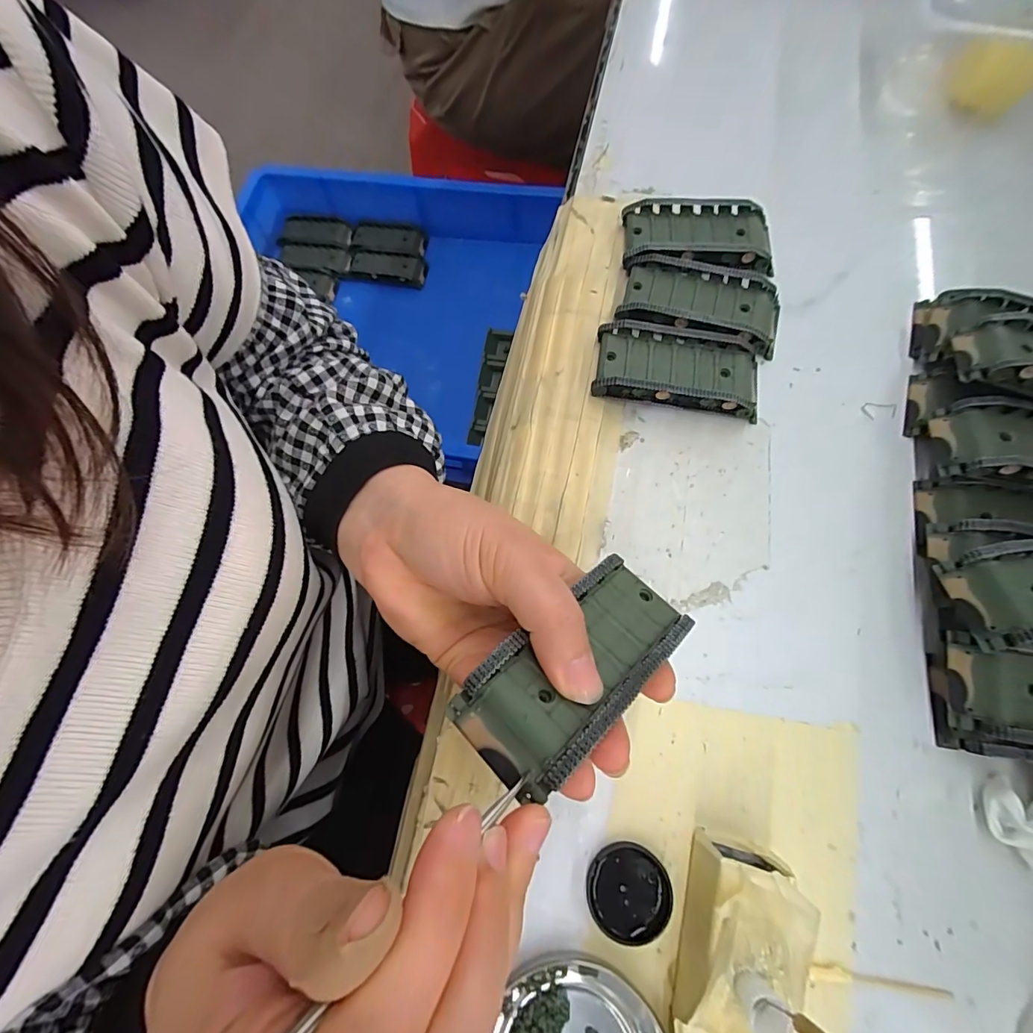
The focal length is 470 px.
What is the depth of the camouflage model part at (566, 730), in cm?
17.2
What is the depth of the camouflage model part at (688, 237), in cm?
30.7
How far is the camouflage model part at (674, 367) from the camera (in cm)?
27.6
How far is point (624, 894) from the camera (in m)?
0.202
